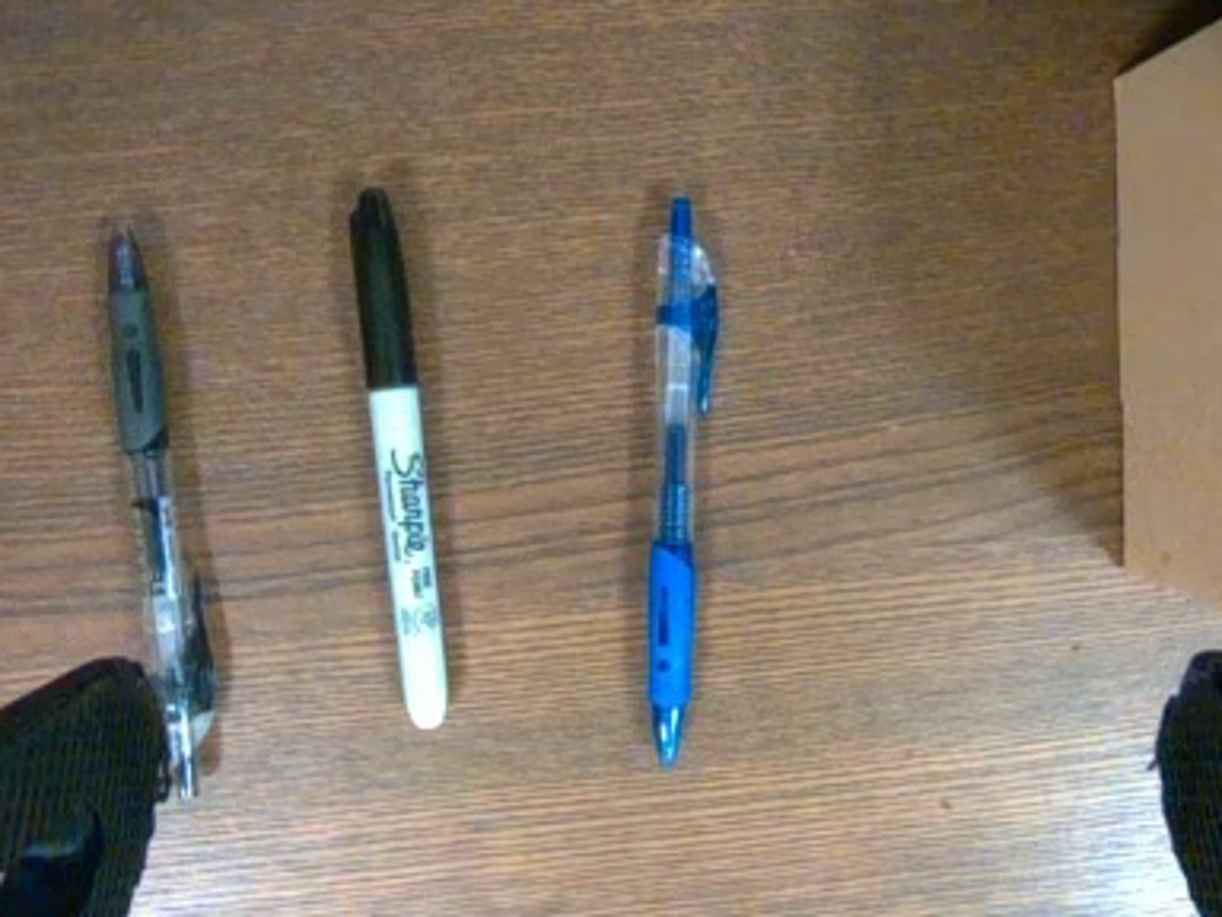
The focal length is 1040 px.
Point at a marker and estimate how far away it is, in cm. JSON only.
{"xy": [377, 249], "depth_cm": 26.0}
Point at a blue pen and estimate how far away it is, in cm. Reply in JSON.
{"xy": [688, 294], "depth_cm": 26.5}
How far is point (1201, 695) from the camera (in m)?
0.090
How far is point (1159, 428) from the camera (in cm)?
25.6
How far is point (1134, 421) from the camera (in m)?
0.270
